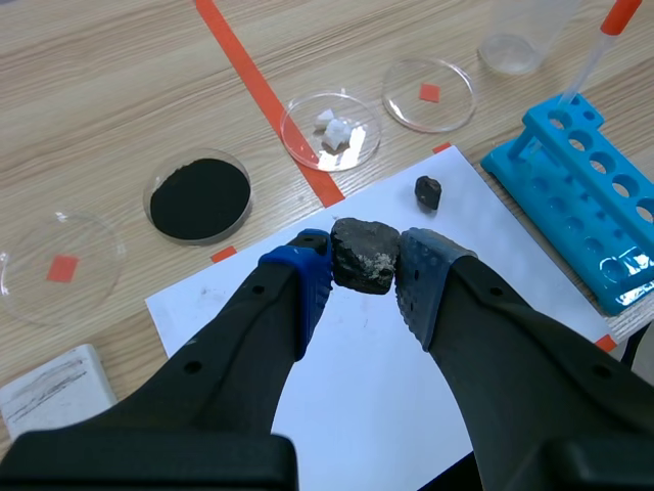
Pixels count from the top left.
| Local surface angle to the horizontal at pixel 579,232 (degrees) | 13 |
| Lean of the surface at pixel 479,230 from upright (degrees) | 90 |
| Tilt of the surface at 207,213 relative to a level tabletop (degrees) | 1 |
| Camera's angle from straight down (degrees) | 25 |
